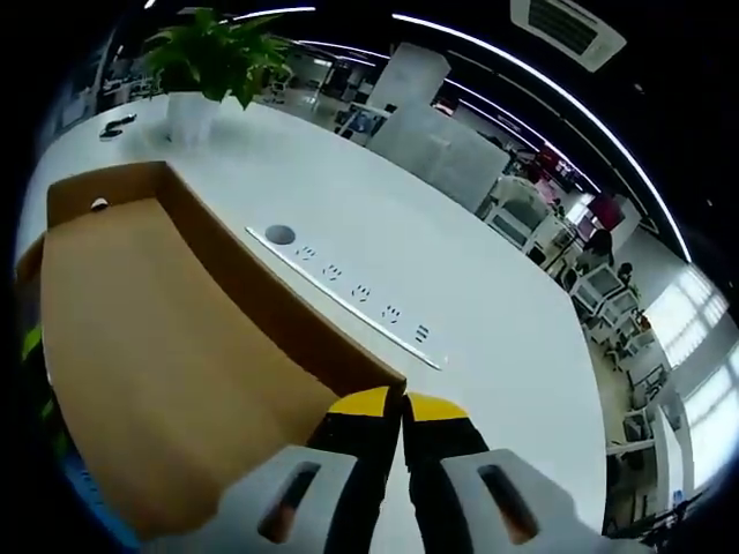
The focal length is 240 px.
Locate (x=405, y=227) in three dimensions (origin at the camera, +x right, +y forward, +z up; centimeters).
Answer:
(3.0, 43.9, 9.9)

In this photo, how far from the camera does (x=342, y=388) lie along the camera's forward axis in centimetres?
13.5

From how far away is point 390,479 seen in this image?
0.479ft

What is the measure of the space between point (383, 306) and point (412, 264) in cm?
10.9

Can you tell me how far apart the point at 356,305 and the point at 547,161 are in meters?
3.071

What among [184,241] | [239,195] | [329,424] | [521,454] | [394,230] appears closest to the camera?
[329,424]

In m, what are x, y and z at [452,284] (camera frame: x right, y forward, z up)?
(0.099, 0.377, -0.004)

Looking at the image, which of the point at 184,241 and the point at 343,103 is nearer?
the point at 184,241

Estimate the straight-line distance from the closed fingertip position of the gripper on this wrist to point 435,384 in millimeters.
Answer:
124

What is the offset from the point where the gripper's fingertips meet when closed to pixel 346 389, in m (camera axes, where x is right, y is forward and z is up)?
(-0.037, 0.006, -0.009)

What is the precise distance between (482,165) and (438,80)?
4.696 metres

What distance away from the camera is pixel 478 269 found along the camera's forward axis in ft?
1.512

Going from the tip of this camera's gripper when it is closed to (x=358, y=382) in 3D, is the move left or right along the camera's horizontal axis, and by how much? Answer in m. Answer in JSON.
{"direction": "left", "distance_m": 0.029}

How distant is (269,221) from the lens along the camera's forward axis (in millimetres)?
290

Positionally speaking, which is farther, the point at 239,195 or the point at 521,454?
the point at 239,195

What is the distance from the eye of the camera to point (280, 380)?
0.130 metres

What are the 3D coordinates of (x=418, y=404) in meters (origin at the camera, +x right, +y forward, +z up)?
(0.012, 0.091, -0.051)

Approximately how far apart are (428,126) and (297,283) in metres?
0.755

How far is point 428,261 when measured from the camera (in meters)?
0.392

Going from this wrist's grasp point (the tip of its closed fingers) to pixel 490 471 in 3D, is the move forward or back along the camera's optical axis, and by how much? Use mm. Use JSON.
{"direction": "back", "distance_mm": 78}

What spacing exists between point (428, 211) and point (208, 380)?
54.0 centimetres

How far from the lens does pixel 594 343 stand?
240.0 cm

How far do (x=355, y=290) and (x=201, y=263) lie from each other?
0.169 m

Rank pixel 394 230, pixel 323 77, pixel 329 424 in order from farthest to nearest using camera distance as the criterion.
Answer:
pixel 323 77
pixel 394 230
pixel 329 424

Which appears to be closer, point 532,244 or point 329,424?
point 329,424

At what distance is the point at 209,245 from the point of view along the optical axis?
0.481ft

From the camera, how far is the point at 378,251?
349 mm
